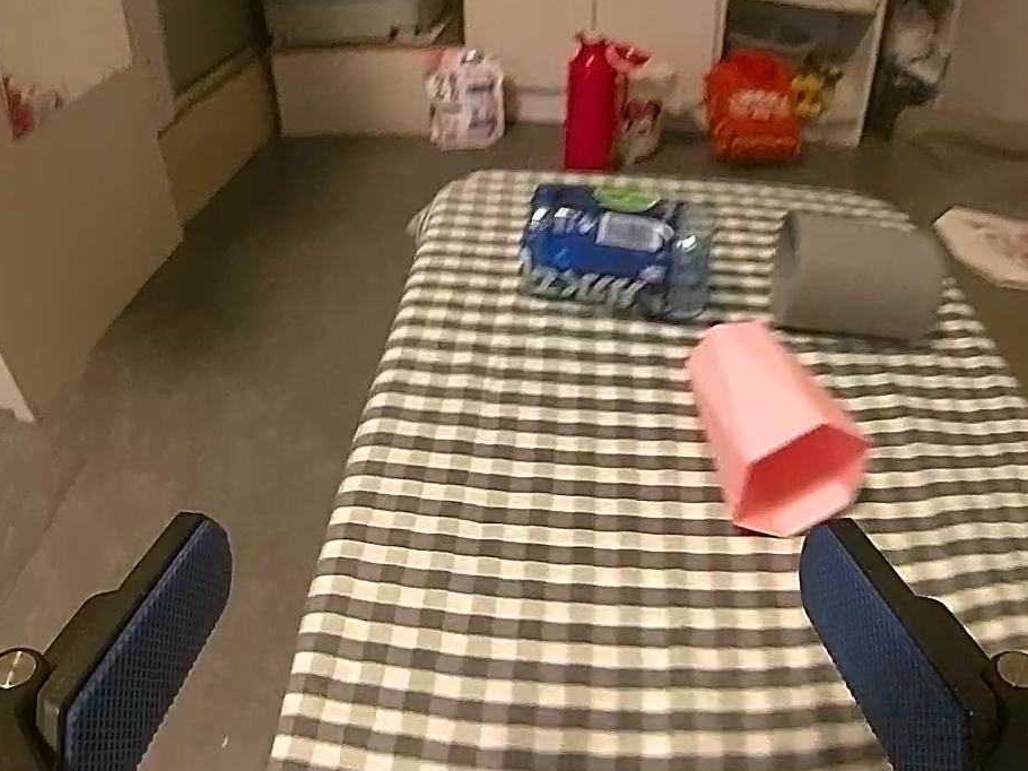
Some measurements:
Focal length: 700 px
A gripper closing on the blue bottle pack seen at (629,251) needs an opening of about 7.3 centimeters.
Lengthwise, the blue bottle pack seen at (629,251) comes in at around 11.0 centimeters.
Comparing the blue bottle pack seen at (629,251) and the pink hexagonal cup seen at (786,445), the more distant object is the blue bottle pack.
